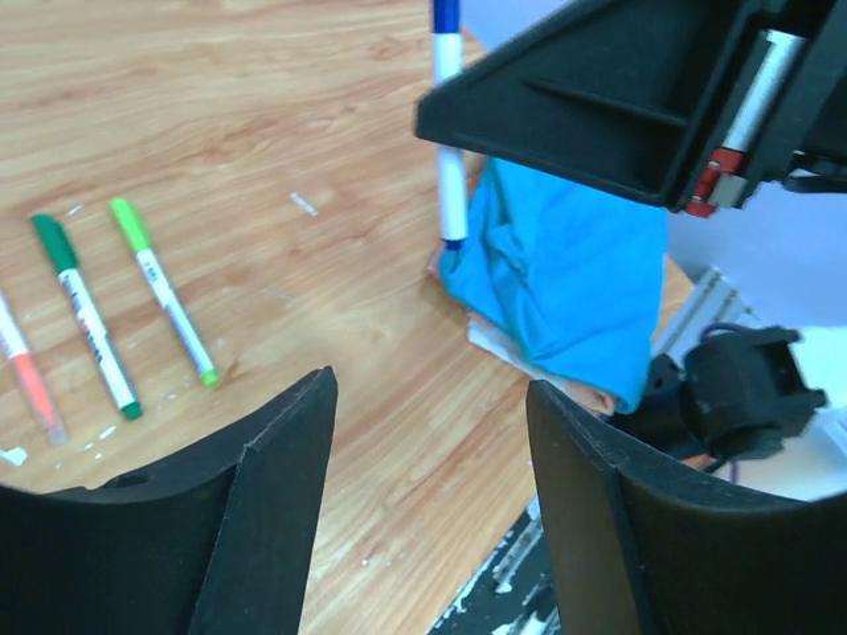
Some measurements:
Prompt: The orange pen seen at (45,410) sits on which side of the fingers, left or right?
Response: left

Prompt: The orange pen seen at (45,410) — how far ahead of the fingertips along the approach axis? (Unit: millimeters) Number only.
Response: 53

